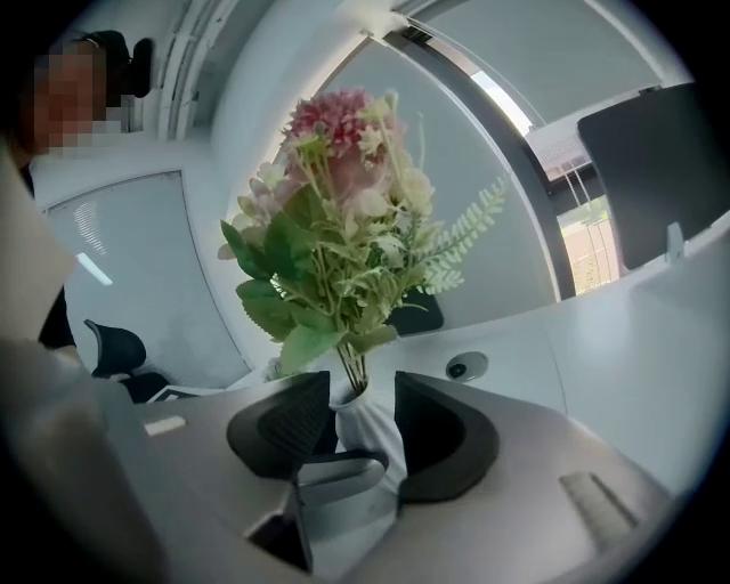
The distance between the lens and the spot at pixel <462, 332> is 0.314 metres.
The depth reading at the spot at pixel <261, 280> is 0.102 metres.
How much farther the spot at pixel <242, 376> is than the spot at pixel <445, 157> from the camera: 0.482 metres.
